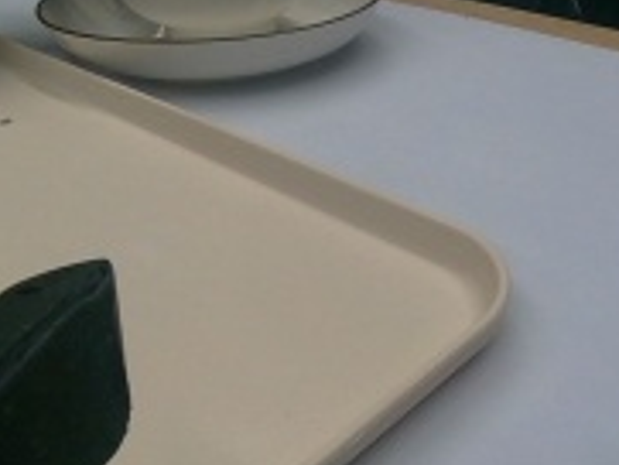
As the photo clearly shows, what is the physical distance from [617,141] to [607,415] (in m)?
0.159

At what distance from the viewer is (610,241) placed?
235mm

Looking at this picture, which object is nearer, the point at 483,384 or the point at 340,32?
the point at 483,384

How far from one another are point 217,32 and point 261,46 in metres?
0.056

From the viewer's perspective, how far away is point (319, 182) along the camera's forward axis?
0.838 feet

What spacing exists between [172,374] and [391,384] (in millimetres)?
56

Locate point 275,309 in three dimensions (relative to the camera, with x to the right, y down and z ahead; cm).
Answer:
(-0.9, 2.2, 21.3)

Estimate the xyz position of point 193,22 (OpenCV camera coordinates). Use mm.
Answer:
(-57, -105, 380)

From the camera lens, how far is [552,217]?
0.250m

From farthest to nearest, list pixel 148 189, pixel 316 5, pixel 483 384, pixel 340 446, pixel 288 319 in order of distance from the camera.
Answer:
pixel 316 5, pixel 148 189, pixel 288 319, pixel 483 384, pixel 340 446

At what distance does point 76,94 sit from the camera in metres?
0.357

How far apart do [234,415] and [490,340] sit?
0.232 ft

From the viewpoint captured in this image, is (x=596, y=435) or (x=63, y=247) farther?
(x=63, y=247)

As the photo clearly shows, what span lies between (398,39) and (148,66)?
0.474 ft

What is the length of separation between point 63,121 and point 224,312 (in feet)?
0.541

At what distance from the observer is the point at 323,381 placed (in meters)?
0.187

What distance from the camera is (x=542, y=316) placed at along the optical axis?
0.205 metres

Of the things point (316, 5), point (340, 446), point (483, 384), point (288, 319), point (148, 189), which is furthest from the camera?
point (316, 5)

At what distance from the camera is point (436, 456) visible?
0.545ft

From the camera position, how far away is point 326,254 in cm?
23.4

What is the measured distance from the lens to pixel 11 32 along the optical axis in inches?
17.86

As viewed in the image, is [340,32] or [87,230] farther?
[340,32]

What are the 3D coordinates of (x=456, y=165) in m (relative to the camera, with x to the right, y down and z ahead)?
(0.057, -0.026, 0.284)
